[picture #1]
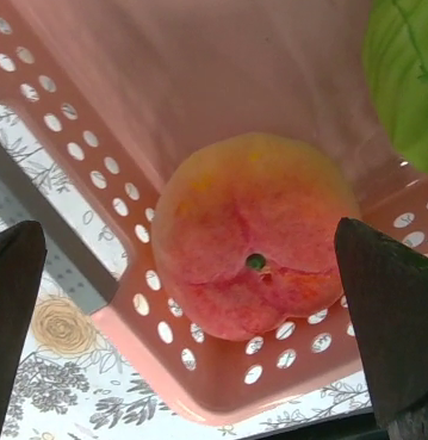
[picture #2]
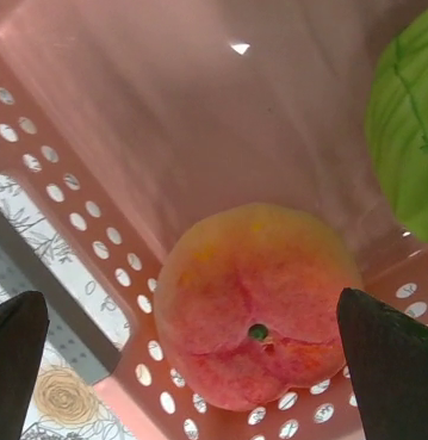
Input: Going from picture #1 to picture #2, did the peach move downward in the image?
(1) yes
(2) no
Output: (1)
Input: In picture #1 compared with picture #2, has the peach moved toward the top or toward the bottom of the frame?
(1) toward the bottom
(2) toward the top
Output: (2)
